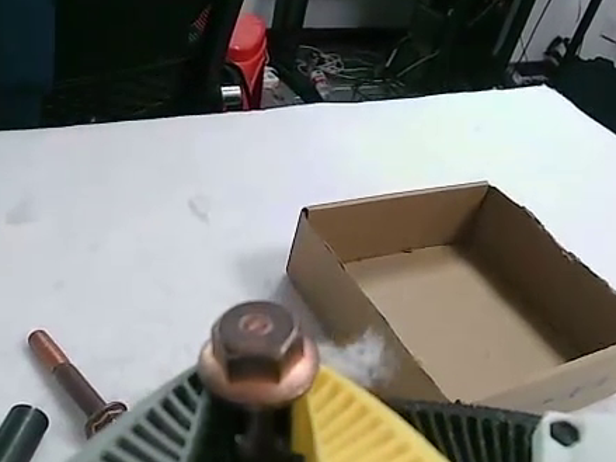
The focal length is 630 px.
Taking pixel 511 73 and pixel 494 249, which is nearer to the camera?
pixel 494 249

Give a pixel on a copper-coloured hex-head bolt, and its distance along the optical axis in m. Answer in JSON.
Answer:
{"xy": [258, 353], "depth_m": 0.097}

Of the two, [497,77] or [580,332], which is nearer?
[580,332]

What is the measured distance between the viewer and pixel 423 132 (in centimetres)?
57.5

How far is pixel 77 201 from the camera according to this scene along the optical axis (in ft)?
1.313

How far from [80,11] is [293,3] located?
177.5 cm

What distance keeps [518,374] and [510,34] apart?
1956mm

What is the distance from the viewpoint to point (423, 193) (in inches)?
15.76

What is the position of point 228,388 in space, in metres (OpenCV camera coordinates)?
(-0.013, 0.025, 0.100)

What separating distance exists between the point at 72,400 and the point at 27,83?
26.9 centimetres

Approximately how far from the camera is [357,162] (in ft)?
1.672

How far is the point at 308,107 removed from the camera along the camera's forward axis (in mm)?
562

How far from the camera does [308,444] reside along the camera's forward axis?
10.0cm

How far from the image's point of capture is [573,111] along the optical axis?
680mm

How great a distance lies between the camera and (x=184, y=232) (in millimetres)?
397

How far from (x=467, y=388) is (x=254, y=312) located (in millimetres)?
266

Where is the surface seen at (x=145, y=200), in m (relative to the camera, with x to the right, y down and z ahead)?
(-0.107, -0.020, 0.414)

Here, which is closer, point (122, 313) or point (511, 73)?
point (122, 313)
